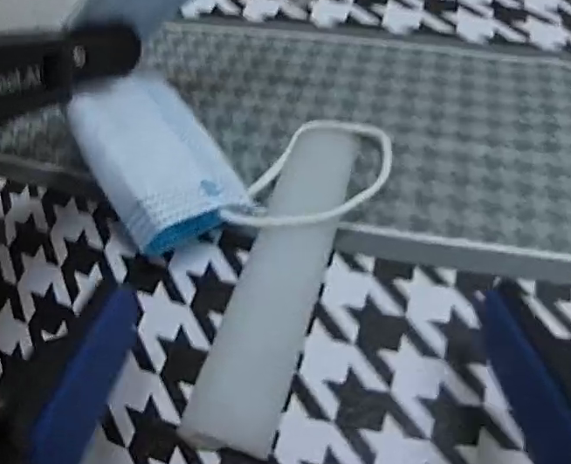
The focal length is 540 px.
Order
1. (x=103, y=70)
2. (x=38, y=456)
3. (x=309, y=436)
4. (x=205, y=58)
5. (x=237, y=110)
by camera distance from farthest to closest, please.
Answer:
(x=205, y=58) → (x=237, y=110) → (x=103, y=70) → (x=309, y=436) → (x=38, y=456)

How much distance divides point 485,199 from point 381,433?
85 millimetres

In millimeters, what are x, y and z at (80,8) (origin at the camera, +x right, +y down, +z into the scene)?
(-72, -74, 163)

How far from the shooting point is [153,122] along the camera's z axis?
0.173 meters

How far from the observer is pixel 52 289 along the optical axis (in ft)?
0.539

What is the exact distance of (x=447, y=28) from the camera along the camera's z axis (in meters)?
0.232

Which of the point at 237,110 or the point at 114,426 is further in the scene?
the point at 237,110

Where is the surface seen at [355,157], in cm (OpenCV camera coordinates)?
(2.4, -2.5, 18.1)

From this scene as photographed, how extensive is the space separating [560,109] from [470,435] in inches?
5.29

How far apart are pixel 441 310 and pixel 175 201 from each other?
84 millimetres

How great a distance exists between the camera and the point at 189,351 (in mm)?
148

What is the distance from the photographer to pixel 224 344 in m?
0.138

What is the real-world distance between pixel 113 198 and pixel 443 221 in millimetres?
104

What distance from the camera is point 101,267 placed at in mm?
168

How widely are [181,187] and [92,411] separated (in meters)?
0.086

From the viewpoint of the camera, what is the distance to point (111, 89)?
0.176 metres

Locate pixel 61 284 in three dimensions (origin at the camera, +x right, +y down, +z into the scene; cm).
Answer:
(-7.3, 1.9, 16.5)

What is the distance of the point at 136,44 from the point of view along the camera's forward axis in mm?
184

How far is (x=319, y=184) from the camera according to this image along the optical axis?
0.554 feet

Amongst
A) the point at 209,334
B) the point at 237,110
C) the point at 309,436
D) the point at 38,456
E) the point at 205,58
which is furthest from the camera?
the point at 205,58

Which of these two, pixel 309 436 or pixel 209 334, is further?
pixel 209 334

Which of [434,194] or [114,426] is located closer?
[114,426]

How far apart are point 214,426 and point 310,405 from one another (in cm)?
2.6
